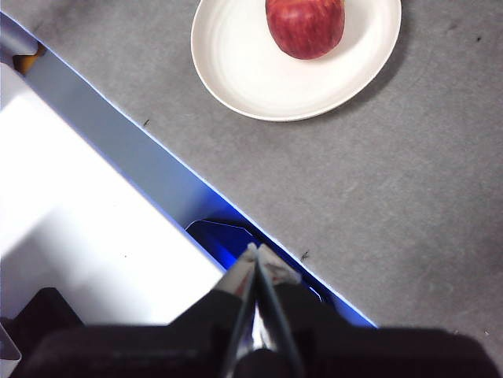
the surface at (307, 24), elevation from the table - 0.059 m
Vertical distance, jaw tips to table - 0.185 m
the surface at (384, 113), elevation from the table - 0.000 m
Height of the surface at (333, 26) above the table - 0.046 m
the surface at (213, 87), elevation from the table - 0.017 m
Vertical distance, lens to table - 0.317 m
